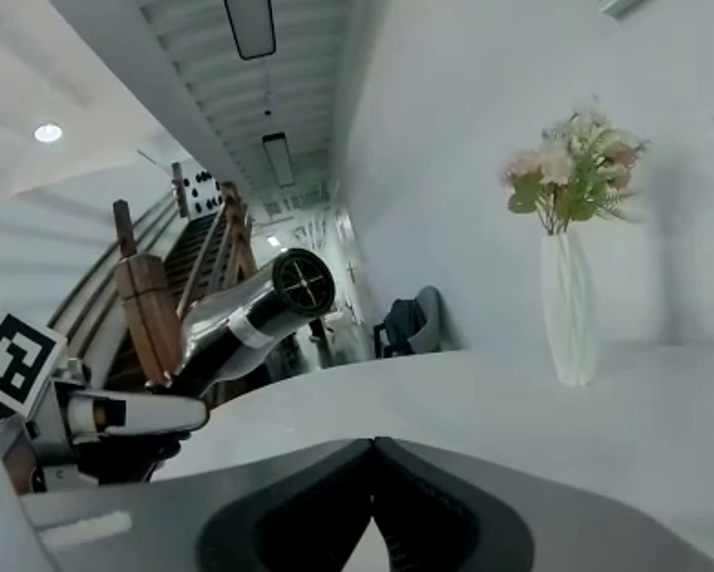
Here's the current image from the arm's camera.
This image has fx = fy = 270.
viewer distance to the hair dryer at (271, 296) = 0.5 feet
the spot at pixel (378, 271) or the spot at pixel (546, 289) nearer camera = The spot at pixel (546, 289)
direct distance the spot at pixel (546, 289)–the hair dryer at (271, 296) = 1.1 feet
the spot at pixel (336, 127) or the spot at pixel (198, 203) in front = The spot at pixel (336, 127)
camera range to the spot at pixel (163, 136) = 14.9 feet
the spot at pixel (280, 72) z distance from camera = 5.9 feet
